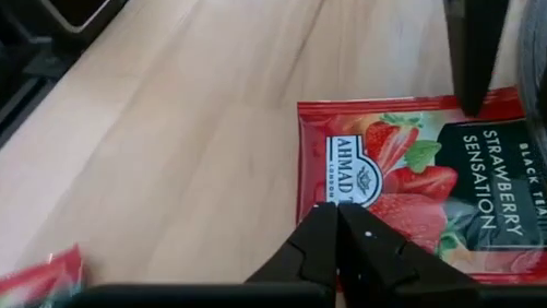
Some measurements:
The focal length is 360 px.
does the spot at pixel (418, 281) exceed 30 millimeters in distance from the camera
Yep
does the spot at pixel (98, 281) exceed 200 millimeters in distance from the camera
Nope
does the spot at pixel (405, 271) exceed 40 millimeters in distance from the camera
Yep
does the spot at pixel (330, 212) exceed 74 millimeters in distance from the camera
Yep
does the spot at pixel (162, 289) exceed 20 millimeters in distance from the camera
Yep
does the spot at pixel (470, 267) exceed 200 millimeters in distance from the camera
Nope
